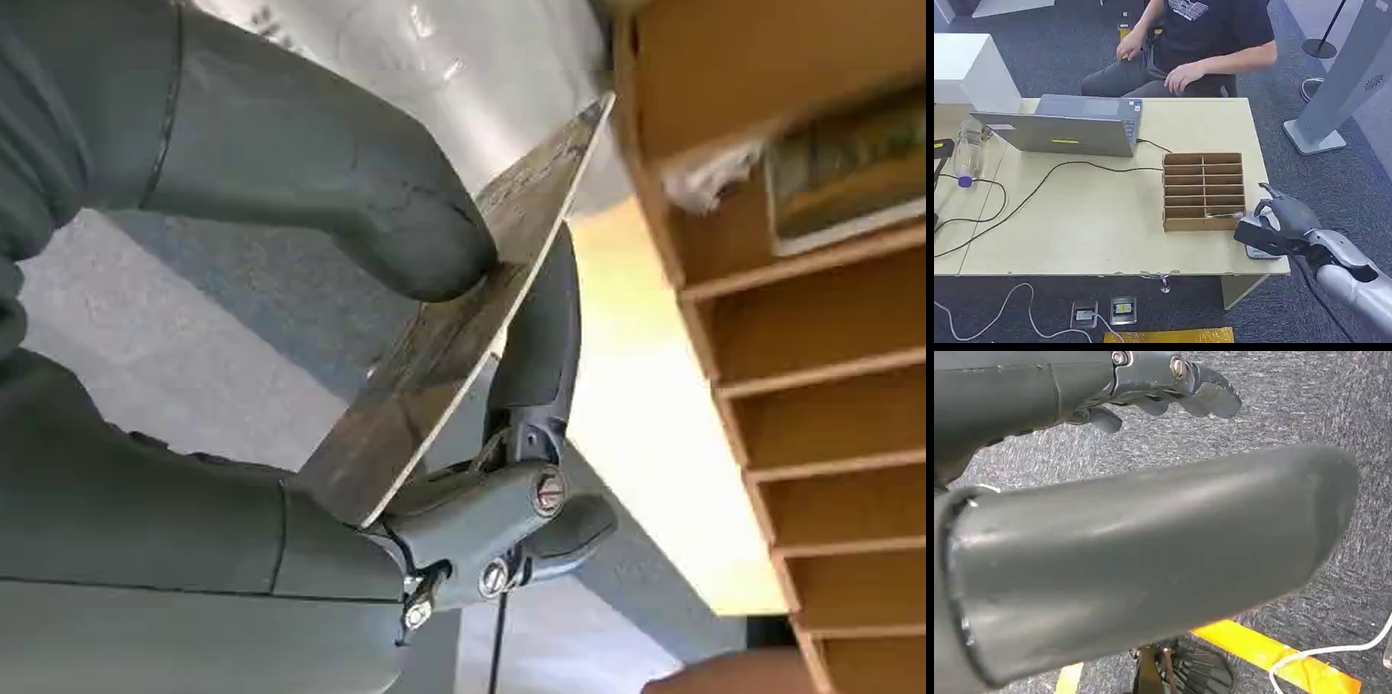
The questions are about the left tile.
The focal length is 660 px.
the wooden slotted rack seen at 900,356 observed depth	13.0 cm
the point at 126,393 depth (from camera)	200.7 cm
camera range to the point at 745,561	45.4 cm
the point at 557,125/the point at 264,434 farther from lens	the point at 264,434
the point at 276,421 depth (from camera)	203.2 cm
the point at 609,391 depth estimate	30.8 cm
